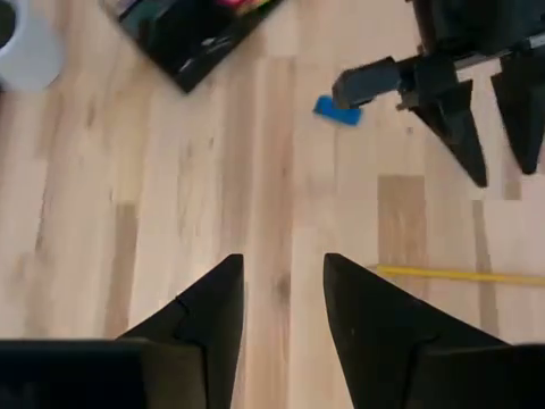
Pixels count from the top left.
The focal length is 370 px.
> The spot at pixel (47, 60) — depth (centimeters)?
Roughly 44.3 centimeters.
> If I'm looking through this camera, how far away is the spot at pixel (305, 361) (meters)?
Roughly 0.359 meters.
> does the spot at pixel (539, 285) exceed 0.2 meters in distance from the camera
Yes.
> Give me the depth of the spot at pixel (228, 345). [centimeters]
Roughly 7.8 centimeters.
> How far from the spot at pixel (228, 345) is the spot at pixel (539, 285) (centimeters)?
Roughly 37.6 centimeters.
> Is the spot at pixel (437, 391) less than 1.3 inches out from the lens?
No.
